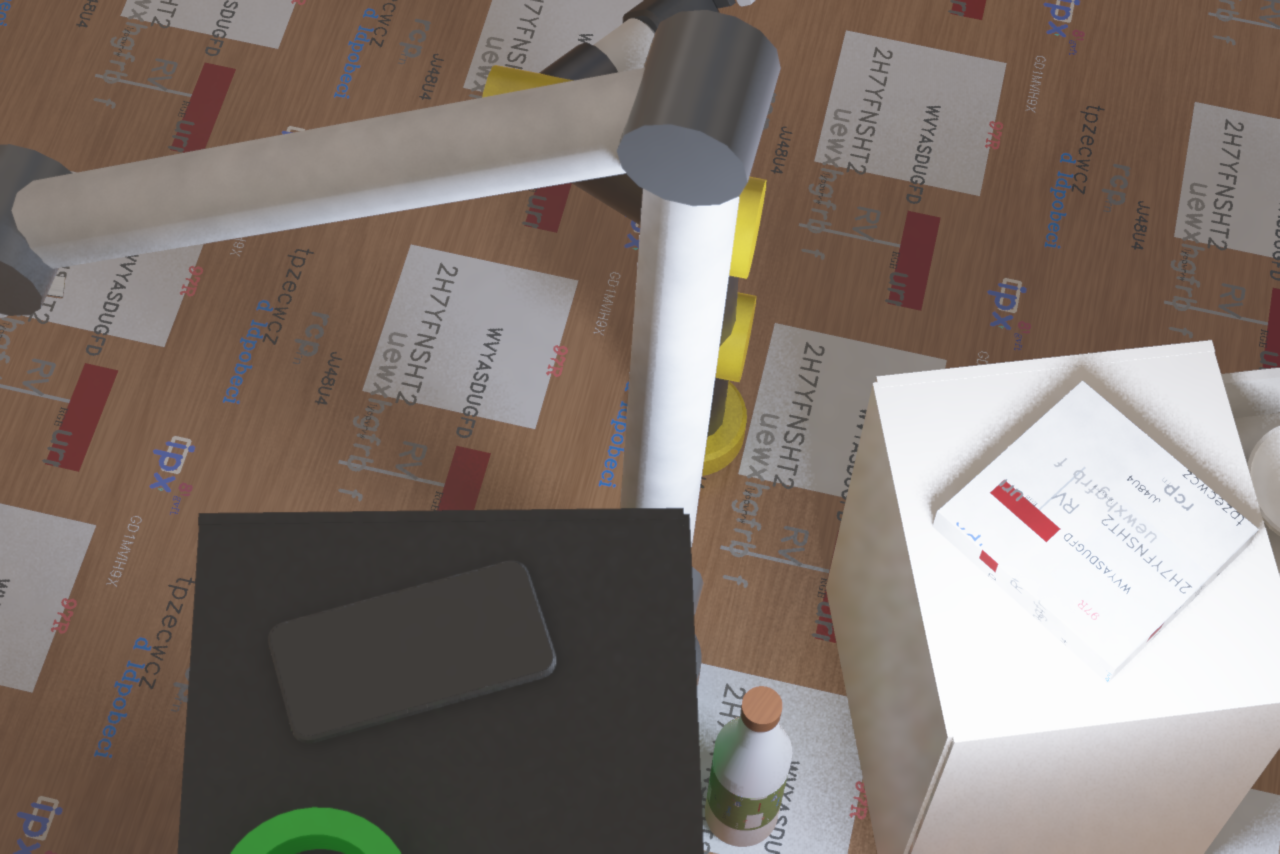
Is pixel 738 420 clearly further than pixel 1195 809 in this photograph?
Yes

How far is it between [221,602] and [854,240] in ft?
3.30

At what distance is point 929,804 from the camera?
1.76 metres

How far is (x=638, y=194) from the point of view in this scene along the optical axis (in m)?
1.77

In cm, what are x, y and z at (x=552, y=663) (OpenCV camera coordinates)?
(-4.9, 13.4, 138.4)

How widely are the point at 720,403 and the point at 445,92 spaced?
464mm

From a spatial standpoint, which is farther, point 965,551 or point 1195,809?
point 1195,809

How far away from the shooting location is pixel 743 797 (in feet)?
6.18

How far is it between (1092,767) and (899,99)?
826mm

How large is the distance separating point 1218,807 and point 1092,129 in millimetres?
743

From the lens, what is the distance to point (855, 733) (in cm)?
202.9

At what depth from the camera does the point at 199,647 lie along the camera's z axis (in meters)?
1.39

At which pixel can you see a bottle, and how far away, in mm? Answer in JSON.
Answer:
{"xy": [749, 771], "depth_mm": 1852}

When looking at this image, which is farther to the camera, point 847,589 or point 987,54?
point 987,54

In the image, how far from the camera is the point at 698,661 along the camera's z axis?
202.6 centimetres

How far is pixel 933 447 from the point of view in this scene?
69.36 inches

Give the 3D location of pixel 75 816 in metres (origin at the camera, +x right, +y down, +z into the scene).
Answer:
(-0.457, 0.315, 1.981)

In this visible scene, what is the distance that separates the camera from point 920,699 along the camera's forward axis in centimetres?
173.8
